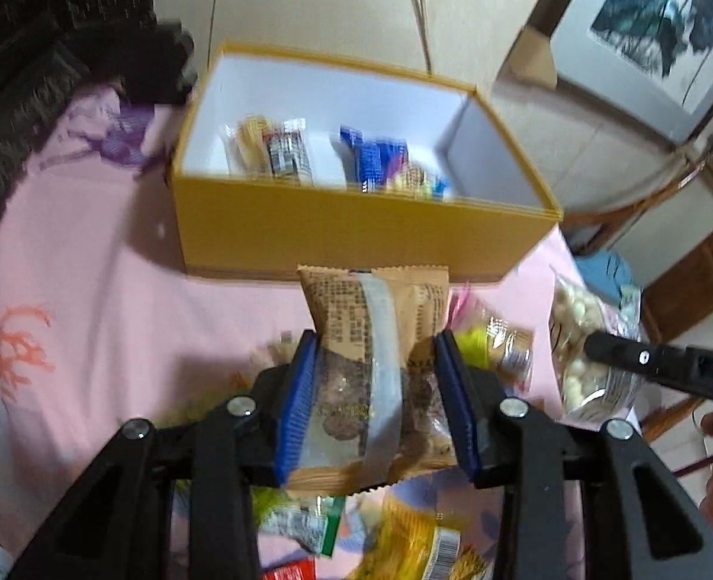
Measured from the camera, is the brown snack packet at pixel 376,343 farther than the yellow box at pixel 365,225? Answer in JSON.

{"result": false}

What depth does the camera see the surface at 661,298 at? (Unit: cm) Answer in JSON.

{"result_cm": 79}

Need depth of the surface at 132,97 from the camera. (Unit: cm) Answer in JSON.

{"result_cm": 38}

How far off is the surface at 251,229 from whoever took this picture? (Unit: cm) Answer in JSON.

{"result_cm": 25}

